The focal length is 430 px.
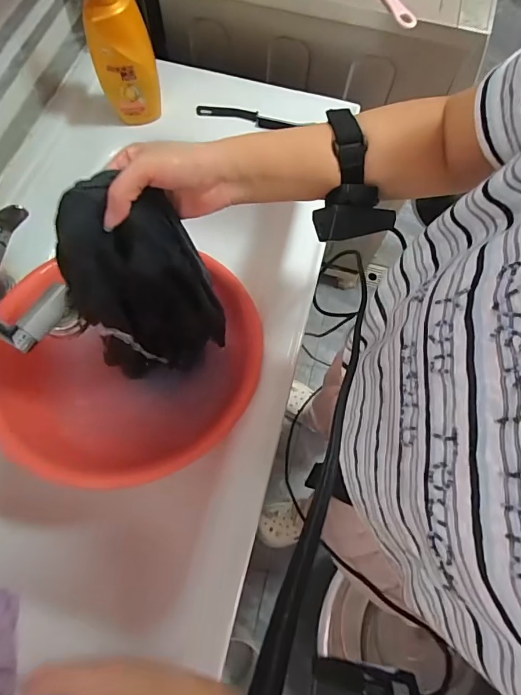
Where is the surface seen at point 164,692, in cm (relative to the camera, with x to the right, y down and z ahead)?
(-6.5, 22.9, 31.9)

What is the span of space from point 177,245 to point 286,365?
0.284m

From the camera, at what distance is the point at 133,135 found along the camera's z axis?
70.8 centimetres

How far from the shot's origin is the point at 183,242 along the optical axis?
39.1 centimetres

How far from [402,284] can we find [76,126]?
2.059 ft

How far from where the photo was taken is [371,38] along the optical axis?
2.186 ft

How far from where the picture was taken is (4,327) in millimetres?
385

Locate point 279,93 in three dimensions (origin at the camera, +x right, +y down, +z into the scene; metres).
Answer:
(0.035, -0.465, 0.723)

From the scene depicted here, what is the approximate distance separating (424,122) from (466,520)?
0.307 metres

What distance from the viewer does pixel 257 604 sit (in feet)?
4.380

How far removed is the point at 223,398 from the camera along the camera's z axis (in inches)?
24.59

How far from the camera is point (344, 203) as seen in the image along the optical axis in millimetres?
349

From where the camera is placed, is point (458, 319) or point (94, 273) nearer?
point (458, 319)

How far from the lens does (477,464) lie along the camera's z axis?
219mm

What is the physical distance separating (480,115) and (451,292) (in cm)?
12.6

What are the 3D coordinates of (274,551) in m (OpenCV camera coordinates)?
(0.040, 0.594, 1.366)

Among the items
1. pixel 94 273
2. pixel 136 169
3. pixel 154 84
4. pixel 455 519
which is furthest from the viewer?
pixel 154 84

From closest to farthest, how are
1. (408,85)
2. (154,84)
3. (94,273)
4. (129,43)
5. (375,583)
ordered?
(94,273) → (375,583) → (129,43) → (154,84) → (408,85)

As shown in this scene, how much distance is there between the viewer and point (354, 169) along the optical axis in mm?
348

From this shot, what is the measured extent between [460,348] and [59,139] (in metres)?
0.707

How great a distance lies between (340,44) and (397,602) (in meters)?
0.815

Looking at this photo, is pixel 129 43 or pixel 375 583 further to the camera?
pixel 129 43

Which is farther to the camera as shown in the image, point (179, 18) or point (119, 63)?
point (179, 18)
